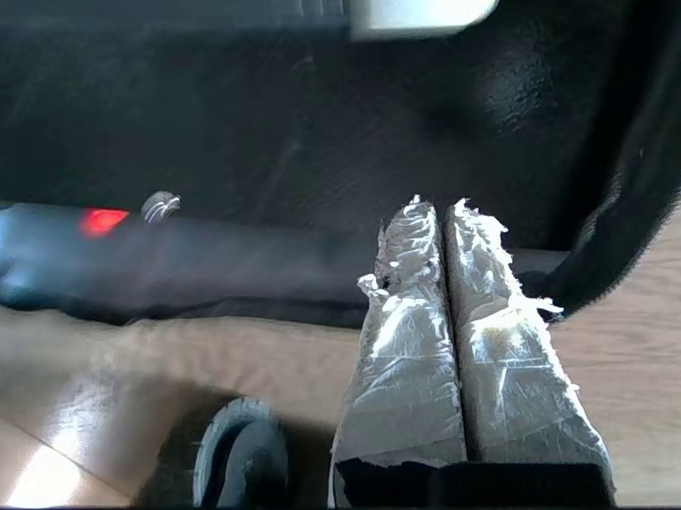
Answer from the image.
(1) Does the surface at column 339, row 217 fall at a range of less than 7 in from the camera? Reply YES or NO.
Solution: NO.
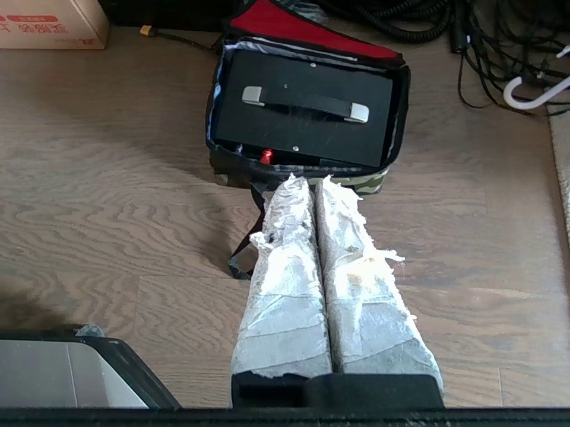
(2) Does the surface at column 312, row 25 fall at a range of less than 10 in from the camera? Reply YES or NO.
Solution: NO.
